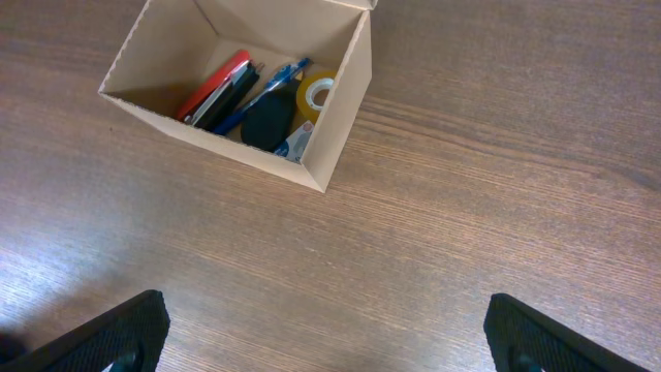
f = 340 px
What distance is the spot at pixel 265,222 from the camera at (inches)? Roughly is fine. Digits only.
13
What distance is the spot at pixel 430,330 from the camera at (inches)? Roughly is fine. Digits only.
12
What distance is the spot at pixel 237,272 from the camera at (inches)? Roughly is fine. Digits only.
13
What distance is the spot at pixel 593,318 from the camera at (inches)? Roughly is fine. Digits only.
11
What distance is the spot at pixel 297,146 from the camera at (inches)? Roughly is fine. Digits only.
13
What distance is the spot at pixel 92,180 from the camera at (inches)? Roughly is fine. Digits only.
15
